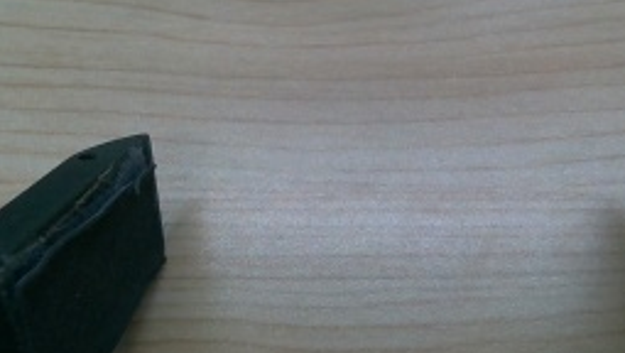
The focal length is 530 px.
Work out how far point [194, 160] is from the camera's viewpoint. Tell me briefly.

That's 10.9 cm.

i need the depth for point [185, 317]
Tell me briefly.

Approximately 9.7 cm.

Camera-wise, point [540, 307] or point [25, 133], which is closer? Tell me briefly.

Point [540, 307] sits closer.

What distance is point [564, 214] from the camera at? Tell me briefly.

9.7 cm from the camera.

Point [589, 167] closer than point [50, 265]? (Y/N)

N

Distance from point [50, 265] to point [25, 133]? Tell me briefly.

Around 6.1 cm, point to point.

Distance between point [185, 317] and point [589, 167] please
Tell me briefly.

Approximately 8.1 cm.

